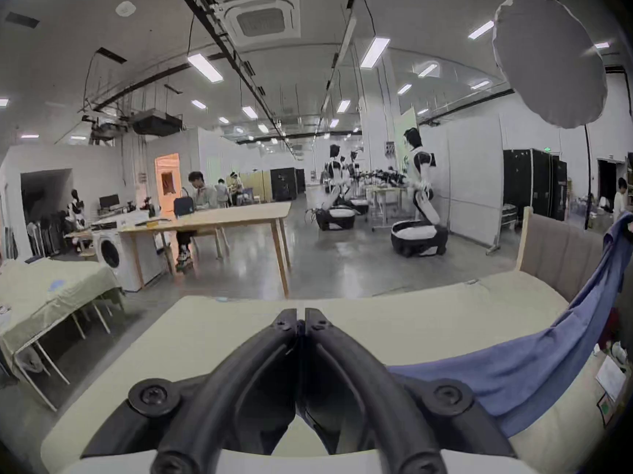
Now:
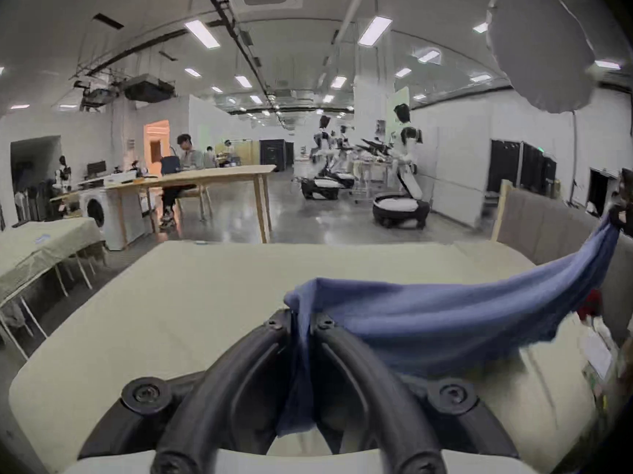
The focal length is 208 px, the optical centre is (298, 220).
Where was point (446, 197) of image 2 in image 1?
[462, 218]
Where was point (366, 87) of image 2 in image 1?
[371, 109]
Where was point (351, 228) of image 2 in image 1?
[369, 259]
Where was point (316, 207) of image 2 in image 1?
[333, 238]
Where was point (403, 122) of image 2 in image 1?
[414, 147]
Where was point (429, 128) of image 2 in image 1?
[440, 146]
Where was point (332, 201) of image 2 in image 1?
[348, 230]
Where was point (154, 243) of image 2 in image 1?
[171, 285]
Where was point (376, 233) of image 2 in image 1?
[395, 262]
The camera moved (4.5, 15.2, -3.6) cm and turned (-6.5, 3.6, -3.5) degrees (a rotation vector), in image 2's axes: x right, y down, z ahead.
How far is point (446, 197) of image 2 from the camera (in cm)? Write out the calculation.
In image 1: (462, 218)
Lens distortion: too large to triangulate
Depth by eye ≈ 260.9 cm
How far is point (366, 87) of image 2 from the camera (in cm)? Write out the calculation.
In image 1: (371, 109)
Lens distortion: too large to triangulate
Depth by eye ≈ 477.0 cm
